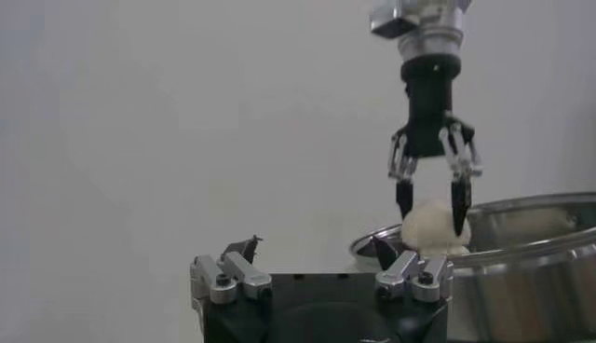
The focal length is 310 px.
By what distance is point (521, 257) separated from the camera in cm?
22.7

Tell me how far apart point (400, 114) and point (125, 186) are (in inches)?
21.16

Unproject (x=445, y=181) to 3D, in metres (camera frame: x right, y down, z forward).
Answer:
(0.322, 0.010, 0.669)

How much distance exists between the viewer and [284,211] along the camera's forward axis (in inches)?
22.55

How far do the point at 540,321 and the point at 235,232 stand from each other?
441mm

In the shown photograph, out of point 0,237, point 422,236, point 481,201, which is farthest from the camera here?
point 481,201

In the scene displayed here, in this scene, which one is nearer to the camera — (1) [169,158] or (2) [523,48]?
(1) [169,158]

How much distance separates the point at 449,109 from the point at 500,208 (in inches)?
7.68

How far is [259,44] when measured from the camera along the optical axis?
22.46 inches

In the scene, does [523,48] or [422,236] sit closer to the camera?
[422,236]

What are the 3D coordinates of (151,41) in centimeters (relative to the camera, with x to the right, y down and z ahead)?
(-25.7, -23.6, 53.4)

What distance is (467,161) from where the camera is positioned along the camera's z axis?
0.314 meters

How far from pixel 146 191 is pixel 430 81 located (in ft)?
1.543

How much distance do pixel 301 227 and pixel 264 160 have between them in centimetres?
14.3

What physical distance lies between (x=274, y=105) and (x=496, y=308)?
0.458 metres

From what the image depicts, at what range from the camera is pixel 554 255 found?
223 millimetres

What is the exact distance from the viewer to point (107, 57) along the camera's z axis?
0.522 meters

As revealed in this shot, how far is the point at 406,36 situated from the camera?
0.341m

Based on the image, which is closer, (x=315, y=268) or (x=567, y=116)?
(x=315, y=268)

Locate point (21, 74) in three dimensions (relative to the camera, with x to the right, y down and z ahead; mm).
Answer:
(-453, -168, 500)

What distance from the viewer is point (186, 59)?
54.6 centimetres

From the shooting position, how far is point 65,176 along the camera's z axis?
50.8cm

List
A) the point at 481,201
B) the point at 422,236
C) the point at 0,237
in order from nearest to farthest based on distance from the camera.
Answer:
the point at 422,236 < the point at 0,237 < the point at 481,201
